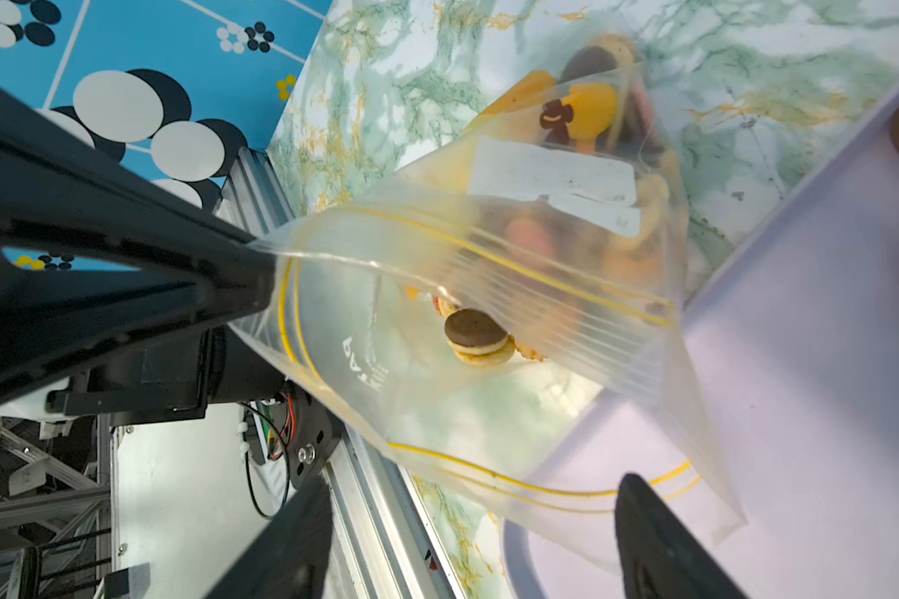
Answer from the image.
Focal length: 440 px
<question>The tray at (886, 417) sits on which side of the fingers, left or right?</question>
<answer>Right, judging by the image.</answer>
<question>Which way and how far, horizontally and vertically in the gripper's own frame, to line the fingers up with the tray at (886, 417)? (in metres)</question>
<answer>The gripper should go 0.136 meters right and 0.020 meters down.</answer>
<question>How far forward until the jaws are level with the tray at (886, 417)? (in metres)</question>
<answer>I'd say 0.042 meters.</answer>
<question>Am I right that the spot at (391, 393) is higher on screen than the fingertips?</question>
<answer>Yes.</answer>
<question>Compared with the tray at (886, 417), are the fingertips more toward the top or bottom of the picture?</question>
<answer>The fingertips are closer to the bottom edge than the tray at (886, 417).</answer>
